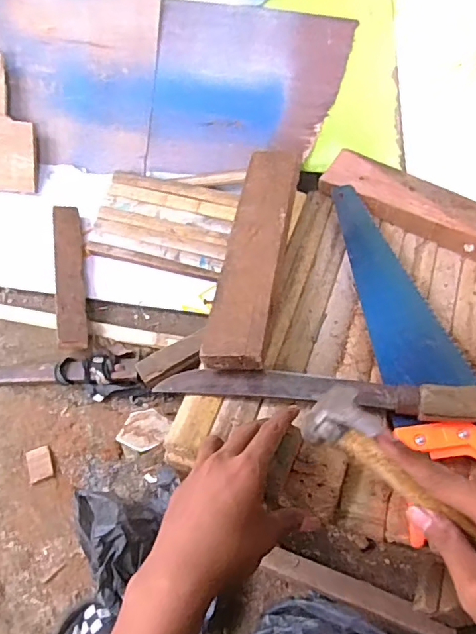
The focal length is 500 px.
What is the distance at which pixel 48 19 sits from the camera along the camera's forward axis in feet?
3.919

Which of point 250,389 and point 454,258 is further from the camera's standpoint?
point 454,258

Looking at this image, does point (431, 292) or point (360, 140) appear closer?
point (431, 292)

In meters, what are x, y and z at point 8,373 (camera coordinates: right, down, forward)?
(-0.454, 0.113, 1.005)

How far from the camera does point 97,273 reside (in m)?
1.104

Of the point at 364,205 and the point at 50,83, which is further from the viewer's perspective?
the point at 50,83

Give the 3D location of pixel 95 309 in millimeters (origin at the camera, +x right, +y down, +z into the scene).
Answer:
(-310, -16, 1104)

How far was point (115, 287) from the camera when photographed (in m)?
1.092

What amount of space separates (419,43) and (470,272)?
717 mm

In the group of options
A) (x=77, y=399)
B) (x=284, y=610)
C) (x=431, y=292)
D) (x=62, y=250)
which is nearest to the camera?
(x=431, y=292)

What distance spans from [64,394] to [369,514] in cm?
72.3

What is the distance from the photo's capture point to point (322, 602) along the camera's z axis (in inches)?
26.73

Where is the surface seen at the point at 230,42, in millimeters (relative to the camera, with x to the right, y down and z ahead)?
(-15, -563, 1066)

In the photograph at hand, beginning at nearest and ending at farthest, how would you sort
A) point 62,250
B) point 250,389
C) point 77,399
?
point 250,389, point 77,399, point 62,250

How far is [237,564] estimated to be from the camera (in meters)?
0.327

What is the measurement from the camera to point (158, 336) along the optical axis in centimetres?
103.5

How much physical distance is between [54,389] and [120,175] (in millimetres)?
502

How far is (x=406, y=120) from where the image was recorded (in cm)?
111.9

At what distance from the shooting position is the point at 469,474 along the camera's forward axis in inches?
17.54

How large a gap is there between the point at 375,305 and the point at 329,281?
7.0 centimetres

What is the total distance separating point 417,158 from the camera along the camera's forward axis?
1138 mm

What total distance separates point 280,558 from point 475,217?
1.785ft

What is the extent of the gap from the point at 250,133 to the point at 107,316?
0.504 metres
